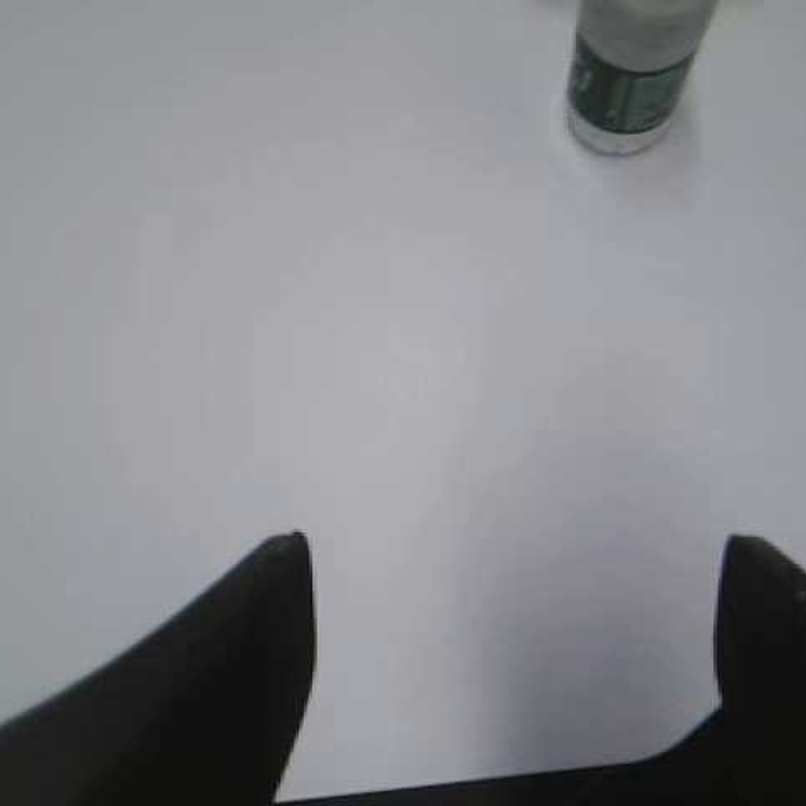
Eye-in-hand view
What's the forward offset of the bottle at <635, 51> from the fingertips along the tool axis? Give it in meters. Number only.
0.287
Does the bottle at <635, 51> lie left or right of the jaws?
right
